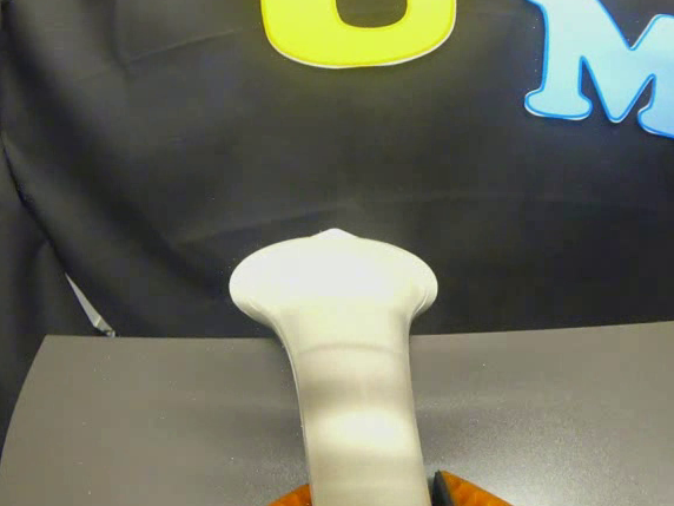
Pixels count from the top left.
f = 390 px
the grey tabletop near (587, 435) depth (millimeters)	134
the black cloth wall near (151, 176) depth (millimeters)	572
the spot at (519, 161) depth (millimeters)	558
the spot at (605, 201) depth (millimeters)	564
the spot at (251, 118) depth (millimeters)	539
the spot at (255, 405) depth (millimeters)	171
